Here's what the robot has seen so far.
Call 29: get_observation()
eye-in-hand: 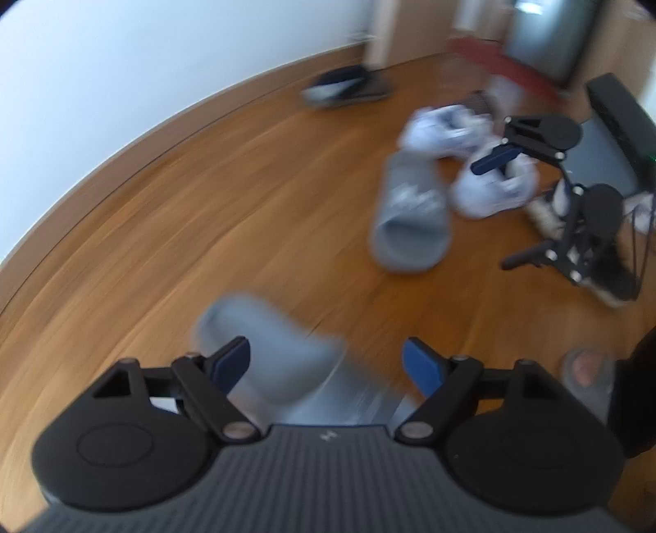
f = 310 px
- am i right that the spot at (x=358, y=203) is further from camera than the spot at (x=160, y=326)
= Yes
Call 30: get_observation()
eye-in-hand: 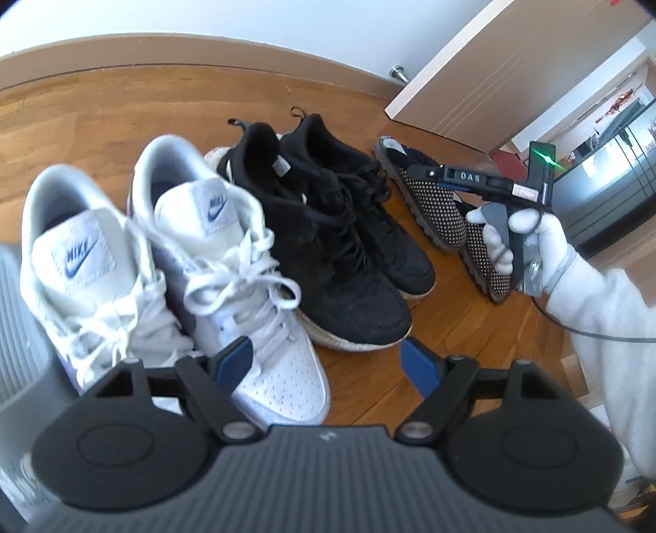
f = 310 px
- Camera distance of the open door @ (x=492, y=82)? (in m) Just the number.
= 0.610
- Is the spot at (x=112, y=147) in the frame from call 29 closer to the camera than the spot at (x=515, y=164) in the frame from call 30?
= Yes
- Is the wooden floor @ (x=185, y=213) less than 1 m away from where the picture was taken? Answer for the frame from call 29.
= Yes
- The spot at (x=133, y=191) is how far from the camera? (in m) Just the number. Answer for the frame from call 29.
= 0.426
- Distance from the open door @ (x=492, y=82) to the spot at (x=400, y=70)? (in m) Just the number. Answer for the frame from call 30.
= 0.261
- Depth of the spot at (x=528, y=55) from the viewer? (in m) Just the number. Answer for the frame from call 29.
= 1.379
